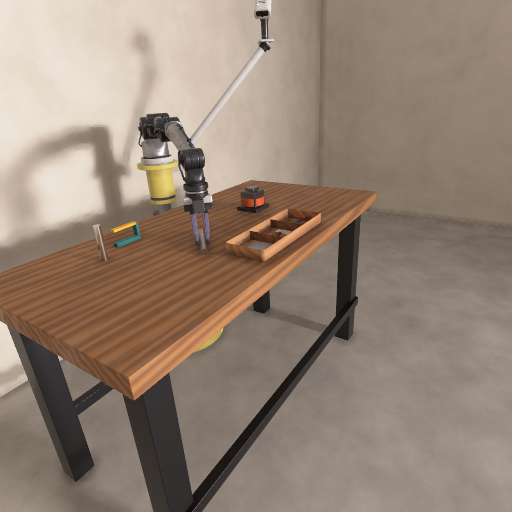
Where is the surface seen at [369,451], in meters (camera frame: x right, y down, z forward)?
(0.385, 0.663, 1.243)

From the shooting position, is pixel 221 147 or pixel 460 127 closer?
pixel 221 147

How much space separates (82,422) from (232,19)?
2385 mm

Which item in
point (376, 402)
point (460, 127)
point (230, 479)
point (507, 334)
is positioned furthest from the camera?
point (460, 127)

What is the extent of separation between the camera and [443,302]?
206.3 centimetres

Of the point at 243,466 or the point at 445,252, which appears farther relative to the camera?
the point at 445,252

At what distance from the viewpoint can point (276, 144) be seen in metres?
3.032

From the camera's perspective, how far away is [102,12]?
1628 mm

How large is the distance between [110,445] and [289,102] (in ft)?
9.064

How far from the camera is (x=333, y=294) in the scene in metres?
2.207

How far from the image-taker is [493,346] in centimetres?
170.0

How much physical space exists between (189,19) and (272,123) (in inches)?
41.32

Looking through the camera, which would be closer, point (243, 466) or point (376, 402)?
point (243, 466)

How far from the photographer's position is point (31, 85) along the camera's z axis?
1.447 meters

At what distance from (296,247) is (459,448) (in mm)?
901

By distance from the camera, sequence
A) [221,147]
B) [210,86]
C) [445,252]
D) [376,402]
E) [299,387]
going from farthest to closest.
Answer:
[445,252]
[221,147]
[210,86]
[299,387]
[376,402]

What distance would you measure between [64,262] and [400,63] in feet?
10.208

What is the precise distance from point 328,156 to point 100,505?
333.5cm

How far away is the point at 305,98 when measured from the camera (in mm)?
3295

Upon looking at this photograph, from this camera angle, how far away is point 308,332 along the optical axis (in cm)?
187.3

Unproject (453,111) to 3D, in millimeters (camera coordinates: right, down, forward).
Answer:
(1596, -1167, 2963)

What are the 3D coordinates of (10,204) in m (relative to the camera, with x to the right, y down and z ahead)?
(-0.980, -0.206, 1.463)

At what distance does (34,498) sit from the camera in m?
1.155
